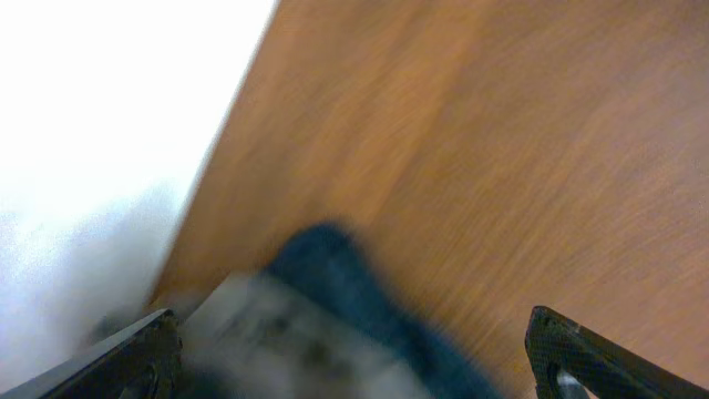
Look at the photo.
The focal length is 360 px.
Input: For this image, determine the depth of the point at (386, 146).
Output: I'd estimate 0.241 m.
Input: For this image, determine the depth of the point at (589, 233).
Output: I'd estimate 0.199 m.
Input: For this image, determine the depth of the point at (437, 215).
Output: I'd estimate 0.229 m.
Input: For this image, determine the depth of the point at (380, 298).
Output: I'd estimate 0.219 m.
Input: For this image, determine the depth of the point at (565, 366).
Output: I'd estimate 0.079 m.
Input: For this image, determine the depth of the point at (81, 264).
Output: I'd estimate 0.252 m.
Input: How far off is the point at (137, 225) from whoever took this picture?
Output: That's 0.277 m.
